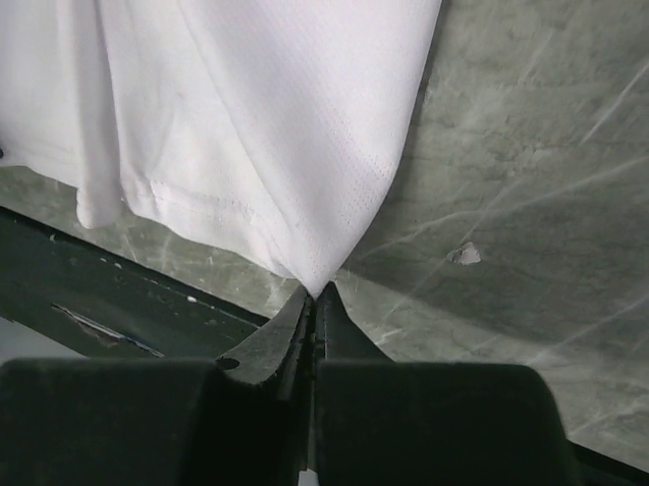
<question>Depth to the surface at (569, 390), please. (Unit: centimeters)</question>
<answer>About 14.9 centimeters from the camera.</answer>
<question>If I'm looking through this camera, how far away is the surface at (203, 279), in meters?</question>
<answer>Its depth is about 0.207 meters.</answer>
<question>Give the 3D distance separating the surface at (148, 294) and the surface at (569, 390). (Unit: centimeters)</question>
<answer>roughly 21.4 centimeters</answer>
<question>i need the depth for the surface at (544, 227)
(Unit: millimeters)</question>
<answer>Estimated at 120 millimeters.</answer>
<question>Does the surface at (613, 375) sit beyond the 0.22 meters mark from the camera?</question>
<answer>no</answer>
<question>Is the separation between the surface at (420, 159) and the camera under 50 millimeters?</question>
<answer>no</answer>
